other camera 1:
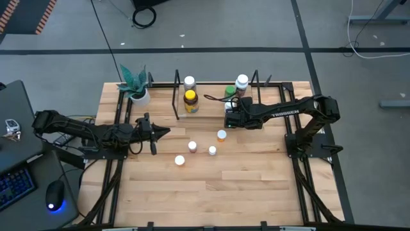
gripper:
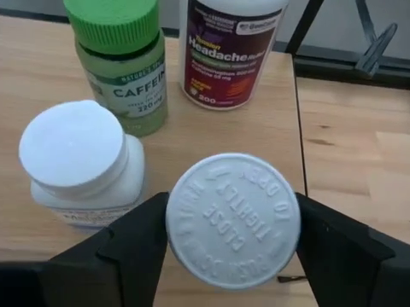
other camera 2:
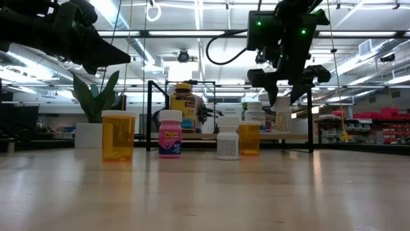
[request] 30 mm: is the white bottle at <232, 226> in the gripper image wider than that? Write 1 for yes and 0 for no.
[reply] 1
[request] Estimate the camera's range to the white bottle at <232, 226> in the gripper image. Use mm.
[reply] 90
